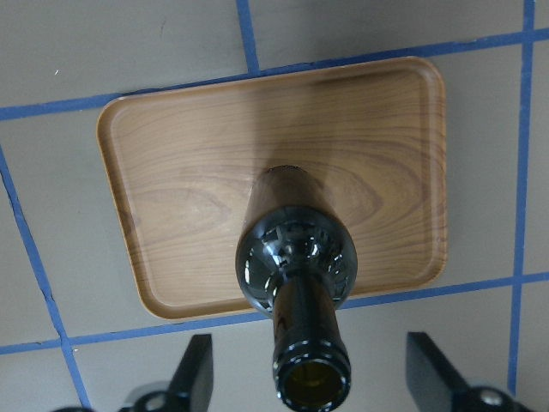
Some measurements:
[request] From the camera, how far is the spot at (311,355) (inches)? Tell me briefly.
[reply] 6.0 inches.
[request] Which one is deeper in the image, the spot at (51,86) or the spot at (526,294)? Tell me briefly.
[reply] The spot at (526,294), I'd say.
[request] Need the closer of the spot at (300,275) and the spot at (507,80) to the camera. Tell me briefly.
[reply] It's the spot at (300,275).
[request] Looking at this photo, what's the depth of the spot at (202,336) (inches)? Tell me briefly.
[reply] 5.8 inches or so.
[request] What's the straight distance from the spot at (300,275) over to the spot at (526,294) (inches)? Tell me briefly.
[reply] Just about 13.6 inches.
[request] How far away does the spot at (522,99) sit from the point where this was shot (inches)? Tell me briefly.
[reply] Roughly 14.4 inches from the viewpoint.
